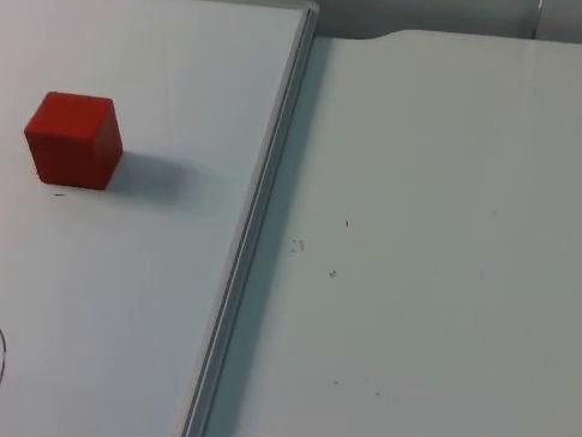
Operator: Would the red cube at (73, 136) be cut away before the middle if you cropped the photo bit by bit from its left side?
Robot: yes
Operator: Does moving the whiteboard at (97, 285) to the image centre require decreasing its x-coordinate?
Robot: no
